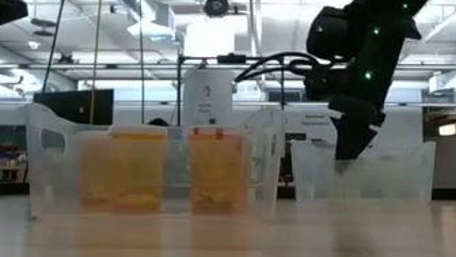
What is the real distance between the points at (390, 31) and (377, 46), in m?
0.025
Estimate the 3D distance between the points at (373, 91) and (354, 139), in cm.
6.8
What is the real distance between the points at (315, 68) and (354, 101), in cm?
9.2
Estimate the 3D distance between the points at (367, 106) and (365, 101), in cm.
0.7
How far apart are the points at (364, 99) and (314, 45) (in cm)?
16.5
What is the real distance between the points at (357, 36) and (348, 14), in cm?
3.5
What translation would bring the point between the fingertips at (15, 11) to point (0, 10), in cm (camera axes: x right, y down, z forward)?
-0.6, 0.1, -0.9
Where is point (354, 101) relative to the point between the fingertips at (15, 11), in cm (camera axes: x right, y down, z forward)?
30.0, 5.8, 18.3
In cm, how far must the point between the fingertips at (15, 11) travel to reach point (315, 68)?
36.3
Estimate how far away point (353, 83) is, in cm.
59.5
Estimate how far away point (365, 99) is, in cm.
52.2
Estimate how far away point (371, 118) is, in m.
0.520
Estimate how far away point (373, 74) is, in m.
0.584
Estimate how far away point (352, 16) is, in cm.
61.5
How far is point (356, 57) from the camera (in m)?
0.603
